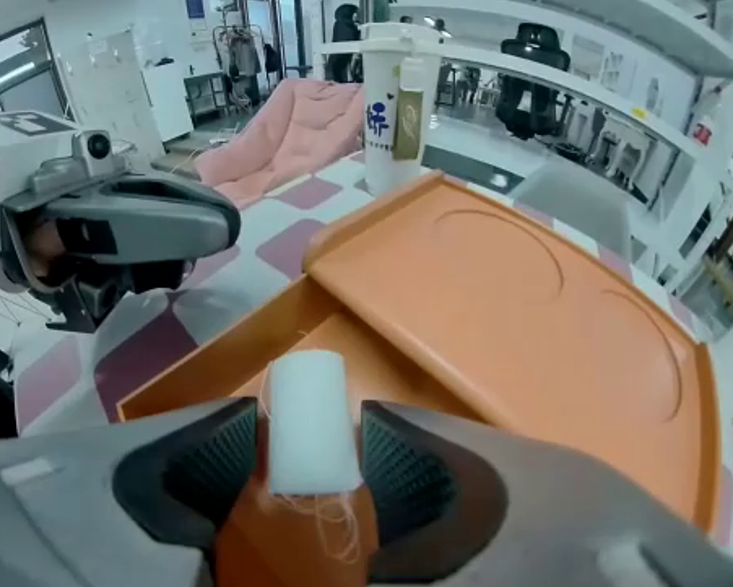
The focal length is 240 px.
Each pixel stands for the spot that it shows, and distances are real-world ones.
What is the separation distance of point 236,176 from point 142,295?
3.764 feet

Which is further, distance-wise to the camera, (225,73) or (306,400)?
(225,73)

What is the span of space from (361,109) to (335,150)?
23.8 centimetres

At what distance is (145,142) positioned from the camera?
77.90 inches

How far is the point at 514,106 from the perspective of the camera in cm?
149.1

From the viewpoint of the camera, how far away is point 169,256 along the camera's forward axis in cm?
9.7

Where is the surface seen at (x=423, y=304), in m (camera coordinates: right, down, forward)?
(0.025, 0.005, 0.109)

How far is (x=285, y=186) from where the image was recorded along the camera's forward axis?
31.6 centimetres

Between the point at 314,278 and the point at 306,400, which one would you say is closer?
the point at 306,400

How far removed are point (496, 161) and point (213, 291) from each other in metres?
1.147

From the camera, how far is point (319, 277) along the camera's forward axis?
115 mm

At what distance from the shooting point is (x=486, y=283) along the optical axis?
0.122 m

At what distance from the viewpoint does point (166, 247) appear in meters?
0.094

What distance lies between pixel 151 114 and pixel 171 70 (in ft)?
2.185

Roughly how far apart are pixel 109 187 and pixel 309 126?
1.234m

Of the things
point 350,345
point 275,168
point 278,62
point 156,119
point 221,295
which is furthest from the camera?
point 278,62

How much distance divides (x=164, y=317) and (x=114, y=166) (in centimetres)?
12.8

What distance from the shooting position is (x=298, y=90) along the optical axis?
0.991 m

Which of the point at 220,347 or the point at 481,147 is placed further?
the point at 481,147

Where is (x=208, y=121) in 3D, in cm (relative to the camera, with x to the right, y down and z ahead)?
(-240.8, -281.3, 287.5)

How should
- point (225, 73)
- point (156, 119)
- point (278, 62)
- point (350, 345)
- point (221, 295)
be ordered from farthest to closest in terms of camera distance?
1. point (278, 62)
2. point (225, 73)
3. point (156, 119)
4. point (221, 295)
5. point (350, 345)

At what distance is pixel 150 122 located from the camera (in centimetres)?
192.0

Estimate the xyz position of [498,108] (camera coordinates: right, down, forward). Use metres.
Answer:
(1.136, -1.446, 1.642)
